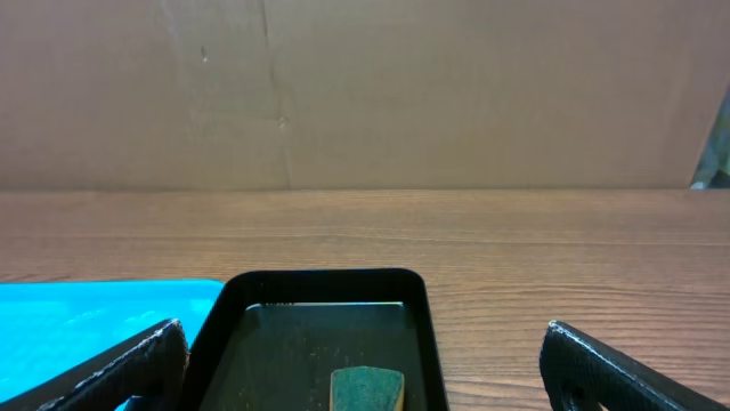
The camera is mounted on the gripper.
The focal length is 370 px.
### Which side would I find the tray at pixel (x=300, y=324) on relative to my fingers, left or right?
Left.

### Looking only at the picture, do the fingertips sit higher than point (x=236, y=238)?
No.

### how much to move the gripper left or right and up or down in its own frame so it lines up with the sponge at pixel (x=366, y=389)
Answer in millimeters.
Right 3 mm, down 154 mm.

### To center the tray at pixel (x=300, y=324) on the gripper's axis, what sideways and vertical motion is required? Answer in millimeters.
Left 60 mm, down 180 mm.

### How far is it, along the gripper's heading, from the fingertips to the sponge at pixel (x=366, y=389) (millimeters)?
109 mm.

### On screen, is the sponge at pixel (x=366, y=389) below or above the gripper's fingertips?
Below.

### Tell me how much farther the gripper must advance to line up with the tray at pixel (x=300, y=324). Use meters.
0.201 m.

